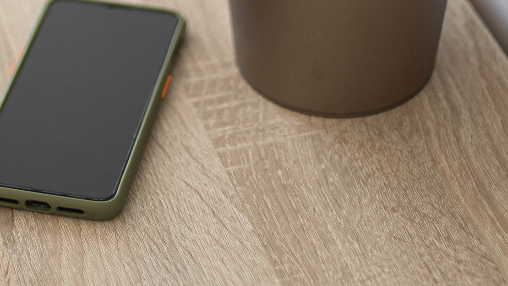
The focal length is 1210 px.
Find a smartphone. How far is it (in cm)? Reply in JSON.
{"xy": [77, 108], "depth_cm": 71.1}
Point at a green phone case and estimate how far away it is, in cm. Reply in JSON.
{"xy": [133, 159], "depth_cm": 67.7}
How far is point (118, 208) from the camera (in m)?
0.659
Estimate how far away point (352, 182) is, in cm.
67.1
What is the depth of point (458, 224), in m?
0.646
